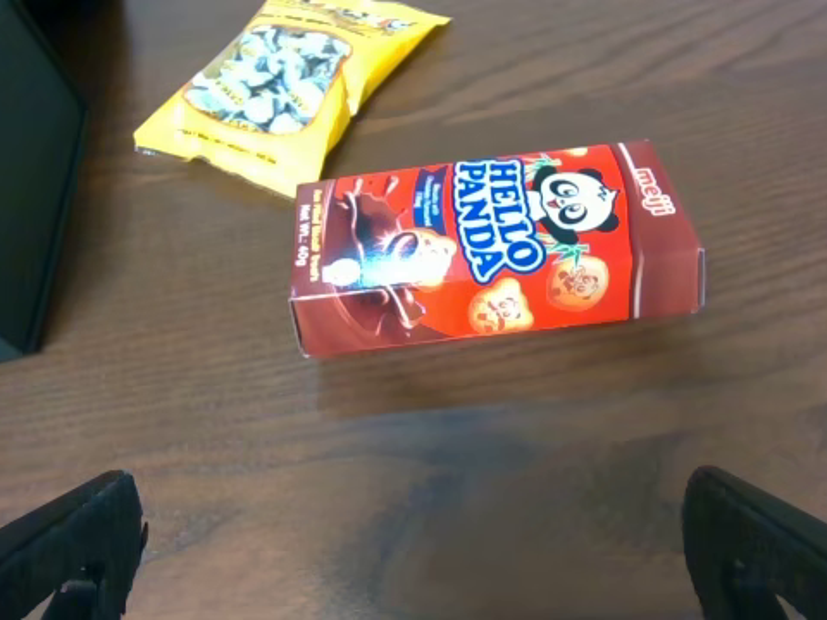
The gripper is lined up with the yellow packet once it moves 7.4 centimetres left and 4.2 centimetres up.
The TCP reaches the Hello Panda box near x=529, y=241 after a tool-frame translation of 4.3 centimetres right, 1.2 centimetres up and 11.2 centimetres forward.
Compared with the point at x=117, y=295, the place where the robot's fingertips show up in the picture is lower.
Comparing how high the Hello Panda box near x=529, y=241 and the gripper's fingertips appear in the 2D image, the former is higher.
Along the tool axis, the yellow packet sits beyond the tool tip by 22.1 centimetres.
